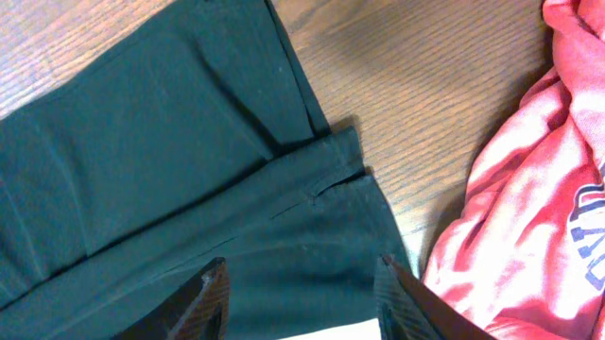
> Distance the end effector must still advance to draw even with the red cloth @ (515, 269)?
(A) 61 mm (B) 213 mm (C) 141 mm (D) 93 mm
(D)
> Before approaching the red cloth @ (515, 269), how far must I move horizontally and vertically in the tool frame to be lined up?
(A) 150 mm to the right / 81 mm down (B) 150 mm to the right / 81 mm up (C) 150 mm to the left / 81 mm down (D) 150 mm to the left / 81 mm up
(A)
